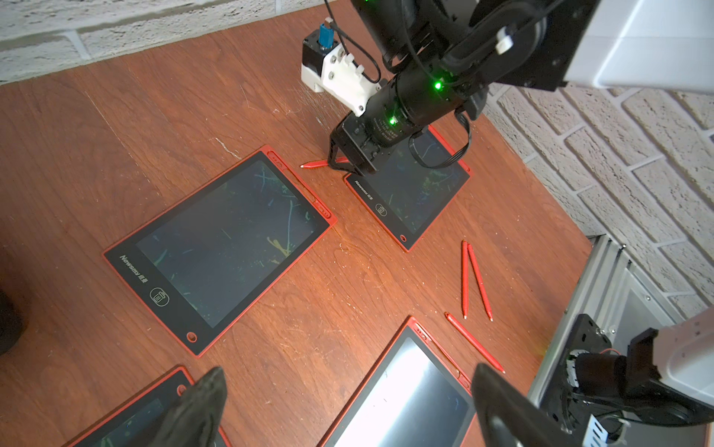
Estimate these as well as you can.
[request] Distance, the point at <417, 278> to the point at <315, 167>? In meters, please.
[reply] Best guess: 0.212 meters.
[request] Estimate the distance from the camera to the point at <315, 167>. In meters, please.
[reply] Looks like 0.365 meters.
[request] Identify the one closer to the camera: the point at <485, 371> or the point at <206, 53>.
[reply] The point at <485, 371> is nearer.
[request] Quick one: depth of the point at <493, 208>? In meters, please.
[reply] Estimated at 0.454 meters.
[request] Of the point at <283, 278> and the point at <417, 278>, is the latter farther from the camera?
[reply] yep
[request] What distance is the point at <245, 191> from the camera at? In meters, please.
[reply] I'd estimate 0.324 meters.
